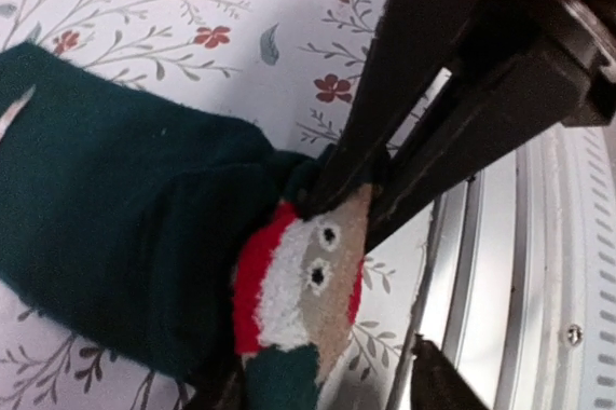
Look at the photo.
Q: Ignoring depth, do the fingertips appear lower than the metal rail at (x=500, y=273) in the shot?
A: yes
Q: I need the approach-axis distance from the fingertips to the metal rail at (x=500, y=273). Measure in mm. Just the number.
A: 44
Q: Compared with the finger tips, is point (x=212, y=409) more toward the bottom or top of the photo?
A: bottom
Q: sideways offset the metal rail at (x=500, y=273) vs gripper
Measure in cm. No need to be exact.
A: right 7
